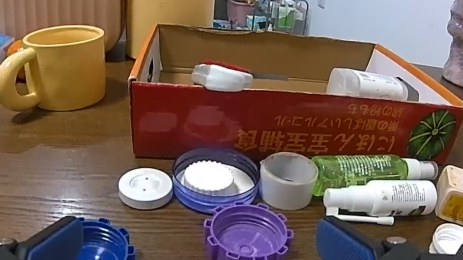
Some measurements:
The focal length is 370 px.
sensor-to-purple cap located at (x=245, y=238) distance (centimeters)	22.7
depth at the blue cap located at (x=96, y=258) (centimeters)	20.7
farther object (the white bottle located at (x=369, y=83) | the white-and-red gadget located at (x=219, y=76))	white bottle
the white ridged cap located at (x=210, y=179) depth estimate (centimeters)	26.4
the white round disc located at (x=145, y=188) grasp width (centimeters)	4.0
